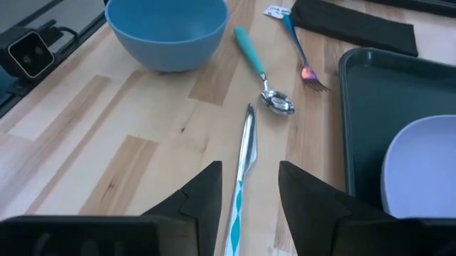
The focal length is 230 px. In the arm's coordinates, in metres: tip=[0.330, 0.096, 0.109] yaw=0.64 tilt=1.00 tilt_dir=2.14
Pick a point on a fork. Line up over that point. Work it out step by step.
Fork: pixel (299, 44)
Where the gripper would land: (225, 229)
Gap right in the image ≈ 0.116 m
Gap up in the image ≈ 0.283 m
Image right, in the arm's axes = (cos(yaw), sin(yaw)) = (cos(0.64), sin(0.64)) = (0.802, 0.597)
Image up, in the arm's axes = (-sin(yaw), cos(yaw)) = (-0.597, 0.802)
Move = gap right × image right + gap up × image up = 0.116 × (0.802, 0.597) + 0.283 × (-0.597, 0.802) = (-0.076, 0.296) m
Goal = tip + move = (0.330, 0.096) + (-0.076, 0.296) = (0.254, 0.392) m
Distance to move = √((-0.076)² + 0.296²) = 0.306 m
Lined up already (within 0.02 m)? 0.306 ≥ 0.02, so no
